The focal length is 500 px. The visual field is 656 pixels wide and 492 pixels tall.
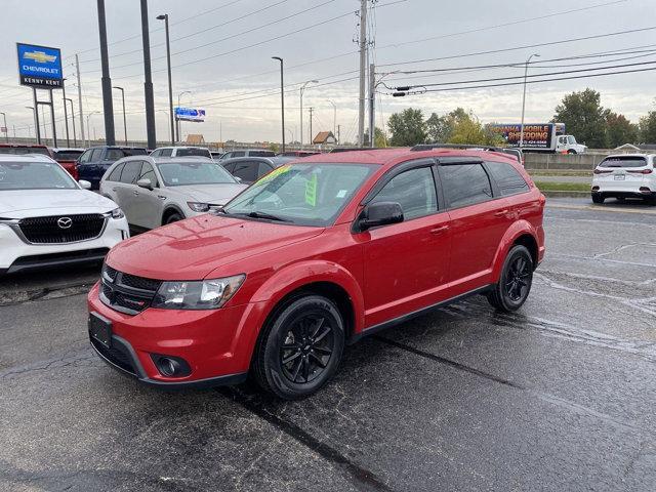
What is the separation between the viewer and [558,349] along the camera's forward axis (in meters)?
4.45

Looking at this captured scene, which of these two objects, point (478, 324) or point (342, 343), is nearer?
point (342, 343)

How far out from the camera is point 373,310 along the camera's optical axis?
3.86 metres

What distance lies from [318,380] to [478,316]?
8.07 feet

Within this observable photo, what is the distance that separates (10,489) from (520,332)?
4194mm

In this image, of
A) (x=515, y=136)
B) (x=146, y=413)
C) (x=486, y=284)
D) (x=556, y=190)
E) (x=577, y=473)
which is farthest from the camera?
(x=515, y=136)

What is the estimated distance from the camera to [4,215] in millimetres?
5863

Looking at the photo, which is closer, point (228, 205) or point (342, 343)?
point (342, 343)

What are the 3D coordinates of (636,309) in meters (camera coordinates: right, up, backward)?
(3.45, -0.71, -5.62)

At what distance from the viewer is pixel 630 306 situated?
5.70m

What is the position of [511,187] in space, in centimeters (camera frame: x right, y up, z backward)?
(197, 63, -539)

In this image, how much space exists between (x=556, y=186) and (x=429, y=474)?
22.1 meters

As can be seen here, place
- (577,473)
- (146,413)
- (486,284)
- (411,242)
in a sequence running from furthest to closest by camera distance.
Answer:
(486,284) > (411,242) > (146,413) > (577,473)

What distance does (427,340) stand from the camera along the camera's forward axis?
15.2 ft

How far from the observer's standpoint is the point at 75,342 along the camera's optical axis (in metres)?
4.57

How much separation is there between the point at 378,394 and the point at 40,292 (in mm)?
4678

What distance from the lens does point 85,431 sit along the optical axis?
310cm

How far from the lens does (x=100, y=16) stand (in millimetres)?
20875

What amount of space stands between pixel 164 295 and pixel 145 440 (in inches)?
34.0

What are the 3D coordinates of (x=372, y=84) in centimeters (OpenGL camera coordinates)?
(265, 960, -2986)

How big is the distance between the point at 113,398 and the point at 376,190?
8.04 ft

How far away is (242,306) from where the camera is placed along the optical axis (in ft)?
10.1

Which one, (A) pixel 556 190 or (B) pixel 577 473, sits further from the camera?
(A) pixel 556 190
